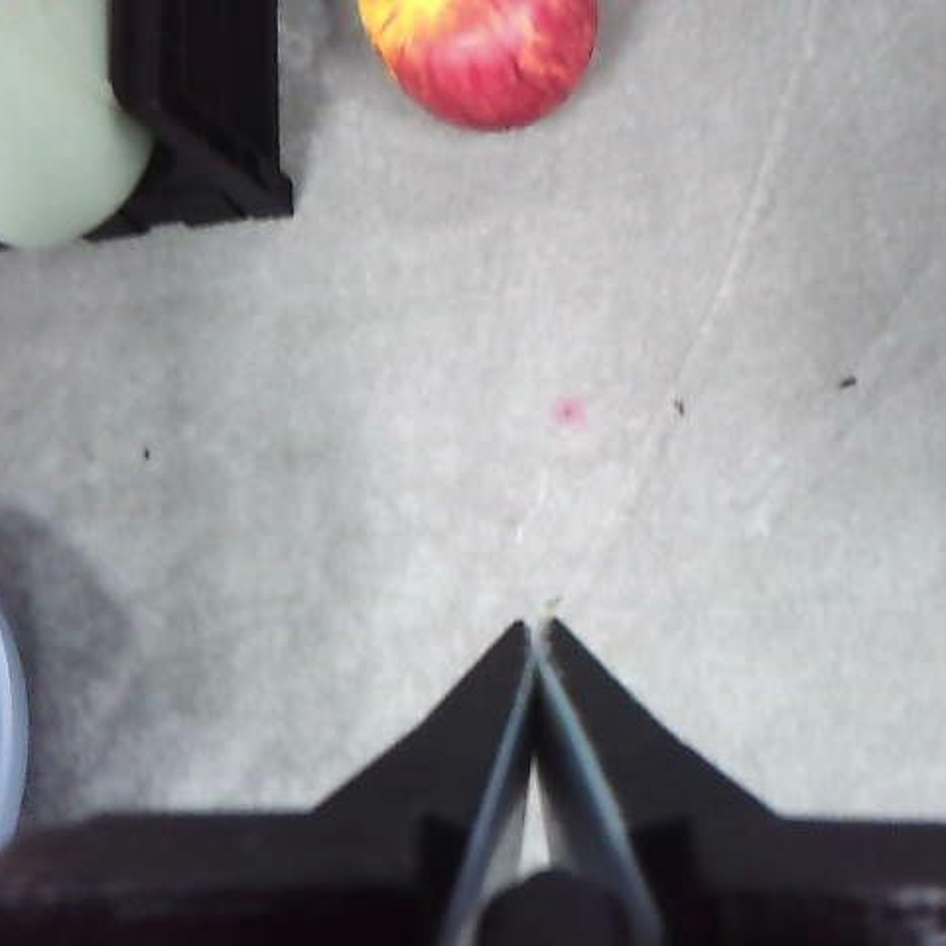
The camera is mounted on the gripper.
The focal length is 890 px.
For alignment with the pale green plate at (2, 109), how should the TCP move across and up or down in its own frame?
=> 12.8 centimetres left / 7.6 centimetres up.
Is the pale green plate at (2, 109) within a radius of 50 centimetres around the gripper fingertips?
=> Yes.
